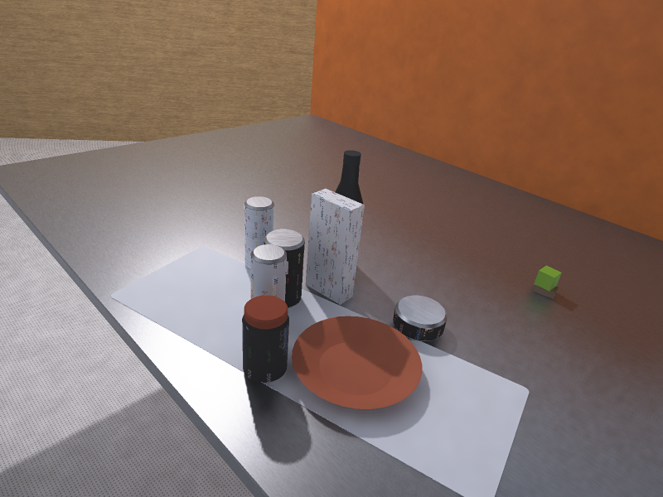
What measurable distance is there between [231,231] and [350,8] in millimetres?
1021

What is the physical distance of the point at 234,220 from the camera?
1061 mm

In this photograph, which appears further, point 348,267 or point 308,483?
point 348,267

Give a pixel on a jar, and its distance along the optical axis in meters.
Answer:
[265, 338], 0.607 meters

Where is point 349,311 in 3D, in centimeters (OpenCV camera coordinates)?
(3.1, 10.7, 81.0)

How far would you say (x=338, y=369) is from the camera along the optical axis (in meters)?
0.682

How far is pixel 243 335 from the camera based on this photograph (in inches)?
24.73

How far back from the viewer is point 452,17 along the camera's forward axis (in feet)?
4.479

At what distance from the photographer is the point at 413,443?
0.589m

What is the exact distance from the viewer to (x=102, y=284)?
0.818 meters

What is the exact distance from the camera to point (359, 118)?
1.734 m

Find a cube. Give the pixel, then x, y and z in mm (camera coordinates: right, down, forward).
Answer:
(548, 277), at (406, 55, 885)

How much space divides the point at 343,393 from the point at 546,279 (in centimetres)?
48.0

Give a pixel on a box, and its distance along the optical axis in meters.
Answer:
[333, 244], 0.783 meters

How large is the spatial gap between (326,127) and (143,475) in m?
1.282

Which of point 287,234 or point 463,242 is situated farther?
point 463,242

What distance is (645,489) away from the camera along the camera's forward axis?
22.14 inches

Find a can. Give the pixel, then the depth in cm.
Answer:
(419,318), 75.2 cm

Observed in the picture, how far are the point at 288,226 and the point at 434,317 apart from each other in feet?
1.411

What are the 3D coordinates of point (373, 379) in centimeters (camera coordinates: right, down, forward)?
(5.9, 18.7, 67.1)

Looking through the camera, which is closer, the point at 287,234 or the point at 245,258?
the point at 287,234
